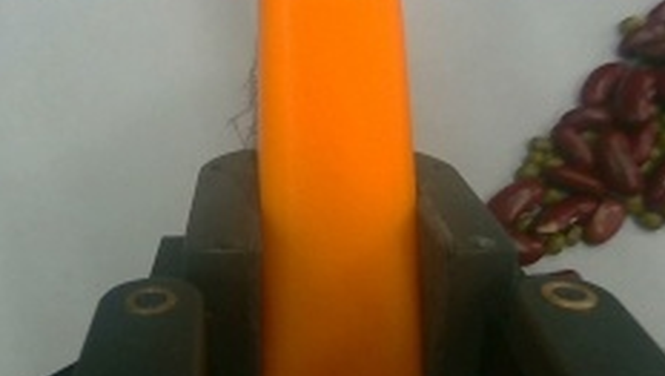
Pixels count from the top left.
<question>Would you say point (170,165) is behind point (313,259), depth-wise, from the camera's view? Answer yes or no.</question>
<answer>yes</answer>
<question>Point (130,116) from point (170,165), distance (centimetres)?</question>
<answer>2.0 cm</answer>
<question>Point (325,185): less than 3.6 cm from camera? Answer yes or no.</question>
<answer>no</answer>
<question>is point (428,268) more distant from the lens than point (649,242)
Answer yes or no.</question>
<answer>no</answer>
